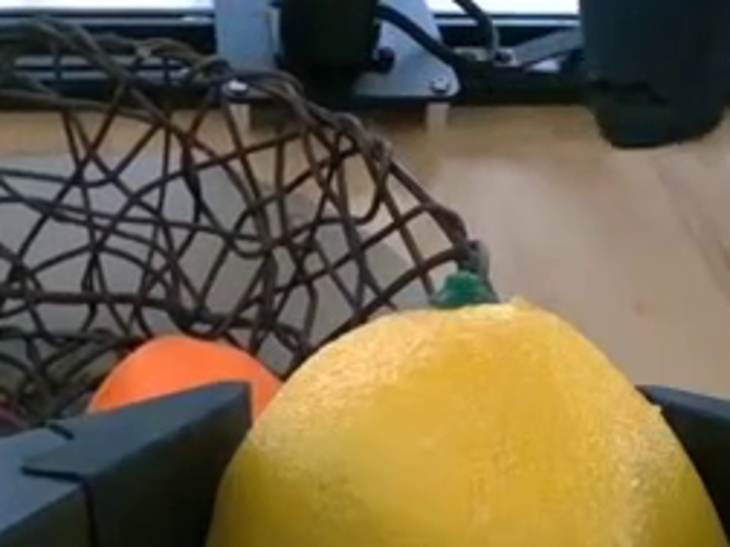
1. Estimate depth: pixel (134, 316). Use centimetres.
~35.9 centimetres
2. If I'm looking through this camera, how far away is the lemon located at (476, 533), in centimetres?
~7.6 centimetres
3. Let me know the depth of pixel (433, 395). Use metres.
~0.086 metres
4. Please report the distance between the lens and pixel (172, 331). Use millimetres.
~357 millimetres
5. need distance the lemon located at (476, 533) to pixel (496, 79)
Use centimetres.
~46.8 centimetres
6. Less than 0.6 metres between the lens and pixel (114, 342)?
Yes
